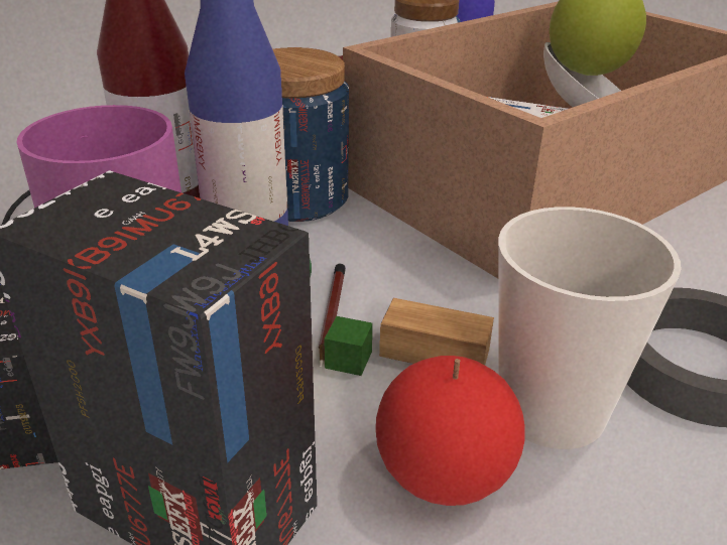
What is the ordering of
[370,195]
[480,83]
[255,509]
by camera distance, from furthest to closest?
[480,83]
[370,195]
[255,509]

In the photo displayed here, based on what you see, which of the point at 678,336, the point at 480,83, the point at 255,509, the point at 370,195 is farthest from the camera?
the point at 480,83

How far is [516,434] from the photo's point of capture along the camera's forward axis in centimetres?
32.1

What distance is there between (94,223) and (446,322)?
0.224 m

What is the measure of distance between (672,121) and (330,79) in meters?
0.254

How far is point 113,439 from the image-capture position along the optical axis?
0.926 ft

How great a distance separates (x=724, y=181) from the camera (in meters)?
0.643

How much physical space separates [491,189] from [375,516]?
0.781 ft

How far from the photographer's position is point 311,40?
989 millimetres

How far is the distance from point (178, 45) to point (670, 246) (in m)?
0.333

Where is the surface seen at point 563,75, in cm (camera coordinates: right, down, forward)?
(16.3, -16.1, 58.2)

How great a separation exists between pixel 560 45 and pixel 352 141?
194 millimetres

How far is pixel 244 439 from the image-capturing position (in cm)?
26.0

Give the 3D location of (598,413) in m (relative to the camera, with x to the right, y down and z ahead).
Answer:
(0.119, 0.071, 0.361)

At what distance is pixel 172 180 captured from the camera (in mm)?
442

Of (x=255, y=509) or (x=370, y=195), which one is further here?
(x=370, y=195)

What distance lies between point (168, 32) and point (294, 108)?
98mm

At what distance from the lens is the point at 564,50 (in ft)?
1.979

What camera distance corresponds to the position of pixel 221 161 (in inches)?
17.96

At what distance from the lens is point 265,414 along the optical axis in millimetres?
269

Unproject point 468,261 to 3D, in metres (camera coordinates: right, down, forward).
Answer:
(0.077, -0.008, 0.527)

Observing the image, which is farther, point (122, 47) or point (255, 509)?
point (122, 47)
